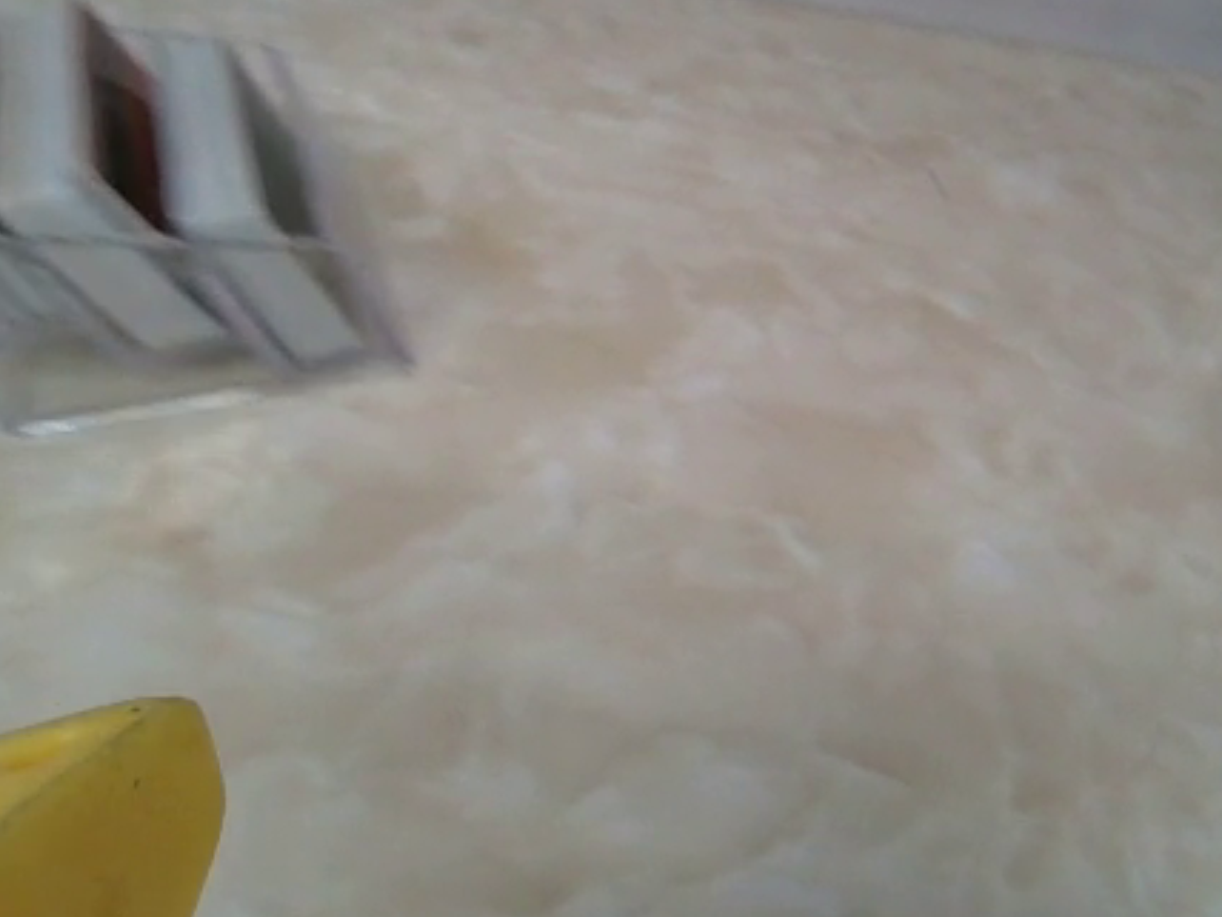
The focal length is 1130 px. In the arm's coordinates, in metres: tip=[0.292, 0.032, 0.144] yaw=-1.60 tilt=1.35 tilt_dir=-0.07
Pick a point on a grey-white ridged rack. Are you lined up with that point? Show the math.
Grey-white ridged rack: at (98, 204)
Spot straight below the gripper: below the picture
Error right in the picture ~ -0.139 m
Error up in the picture ~ 0.160 m
Picture right, in the arm's axes = (cos(yaw), sin(yaw)) = (cos(-1.60), sin(-1.60)) = (-0.029, -1.000)
Picture up, in the arm's axes = (-sin(yaw), cos(yaw)) = (1.000, -0.029)
Move = error right * picture right + error up * picture up = -0.139 * (-0.029, -1.000) + 0.160 * (1.000, -0.029) = (0.164, 0.134) m
New position = tip + move = (0.292, 0.032) + (0.164, 0.134) = (0.456, 0.166) m
Distance to move = sqrt(0.164**2 + 0.134**2) = 0.212 m
Lined up (within 0.02 m)? 0.212 >= 0.02, so no
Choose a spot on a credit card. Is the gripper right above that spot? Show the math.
Credit card: at (127, 127)
Spot straight below the gripper: below the picture
Error right in the picture ~ -0.152 m
Error up in the picture ~ 0.203 m
Picture right, in the arm's axes = (cos(yaw), sin(yaw)) = (cos(-1.60), sin(-1.60)) = (-0.029, -1.000)
Picture up, in the arm's axes = (-sin(yaw), cos(yaw)) = (1.000, -0.029)
Move = error right * picture right + error up * picture up = -0.152 * (-0.029, -1.000) + 0.203 * (1.000, -0.029) = (0.207, 0.146) m
New position = tip + move = (0.292, 0.032) + (0.207, 0.146) = (0.499, 0.178) m
Distance to move = sqrt(0.207**2 + 0.146**2) = 0.253 m
Lined up (within 0.02 m)? 0.253 >= 0.02, so no
